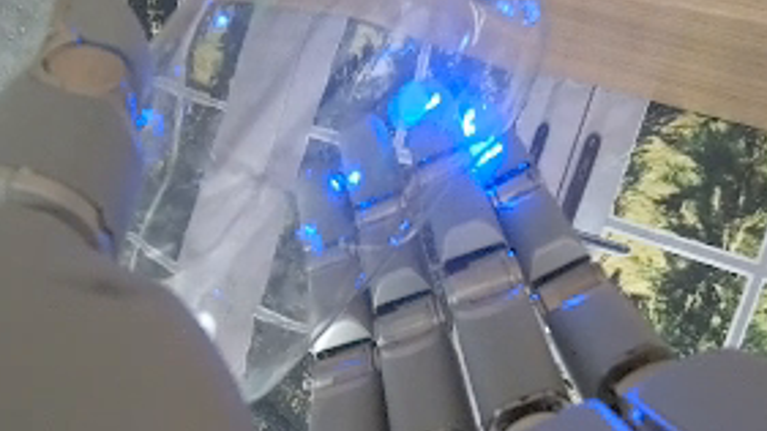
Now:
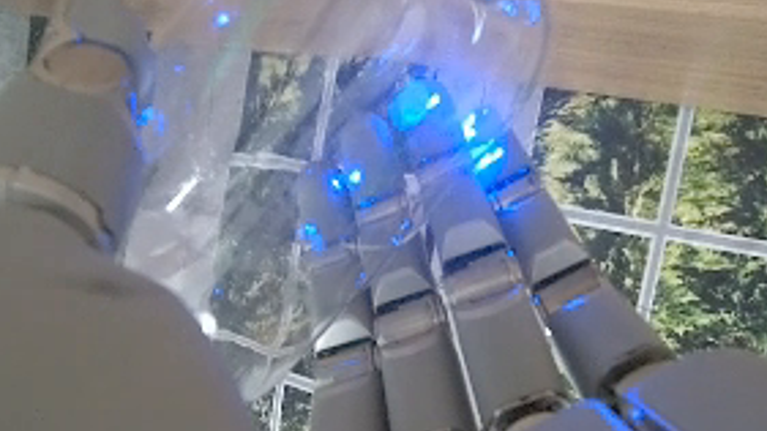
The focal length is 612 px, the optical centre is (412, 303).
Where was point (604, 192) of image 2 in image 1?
[702, 221]
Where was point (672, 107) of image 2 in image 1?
out of view
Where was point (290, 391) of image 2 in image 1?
hidden
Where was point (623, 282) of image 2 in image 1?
[710, 320]
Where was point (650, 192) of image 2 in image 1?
[754, 228]
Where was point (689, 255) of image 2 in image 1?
out of view
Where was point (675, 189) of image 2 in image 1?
out of view
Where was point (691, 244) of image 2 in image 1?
out of view
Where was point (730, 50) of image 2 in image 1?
out of view
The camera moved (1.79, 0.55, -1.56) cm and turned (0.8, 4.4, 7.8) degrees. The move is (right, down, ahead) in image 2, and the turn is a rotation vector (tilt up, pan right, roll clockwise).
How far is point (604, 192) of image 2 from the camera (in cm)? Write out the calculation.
Same point in image 1: (702, 221)
Lens distortion: small, but non-square pixels can throw off triangulation
Depth ~ 48.7 cm
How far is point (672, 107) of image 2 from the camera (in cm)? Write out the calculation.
Same point in image 1: out of view, so can't triangulate
Depth ~ 46.8 cm
